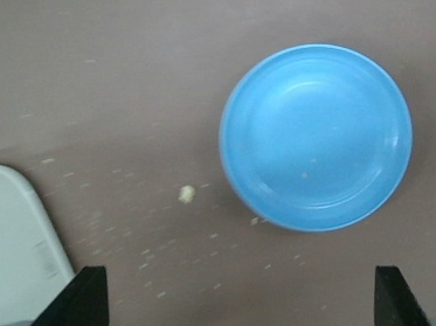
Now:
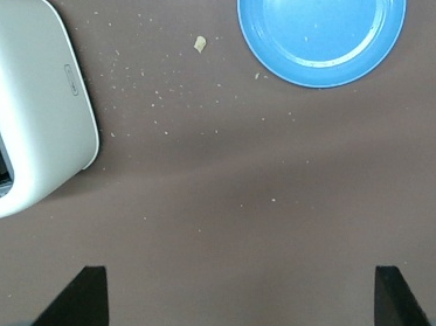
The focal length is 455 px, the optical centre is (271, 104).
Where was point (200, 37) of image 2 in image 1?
[187, 187]
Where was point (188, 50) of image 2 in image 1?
[175, 202]
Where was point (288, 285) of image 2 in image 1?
out of view
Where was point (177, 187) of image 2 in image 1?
out of view
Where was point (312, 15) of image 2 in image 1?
[308, 149]
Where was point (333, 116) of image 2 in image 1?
[346, 253]
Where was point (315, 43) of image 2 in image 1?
[314, 179]
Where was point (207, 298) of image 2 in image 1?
out of view
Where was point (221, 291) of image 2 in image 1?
out of view
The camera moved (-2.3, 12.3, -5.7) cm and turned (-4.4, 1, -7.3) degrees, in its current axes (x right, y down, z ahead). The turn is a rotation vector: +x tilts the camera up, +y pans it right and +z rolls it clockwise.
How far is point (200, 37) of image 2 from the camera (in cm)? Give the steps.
Same point in image 1: (187, 187)
Lens distortion: small
With the camera's turn undone = (187, 187) rotated by (4.4, -1, 7.3) degrees = (172, 140)
Disparity in y = 140 - 37 = 103 px
Pixels from centre = 140 - 104 = 36 px
Depth = (focal length × move down - pixels from centre × move ahead) / disparity = (455 × 12.3 - 36 × (-5.7)) / 103 = (5596.5 - (-205.2)) / 103 = 5801.7 / 103 = 56.3 cm
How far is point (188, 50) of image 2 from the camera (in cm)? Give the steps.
Same point in image 1: (175, 202)
Lens distortion: small
With the camera's turn undone = (175, 202) rotated by (4.4, -1, 7.3) degrees = (159, 153)
Disparity in y = 153 - 50 = 103 px
Pixels from centre = 153 - 104 = 49 px
Depth = (focal length × move down - pixels from centre × move ahead) / disparity = (455 × 12.3 - 49 × (-5.7)) / 103 = (5596.5 - (-279.3)) / 103 = 5875.8 / 103 = 57.0 cm
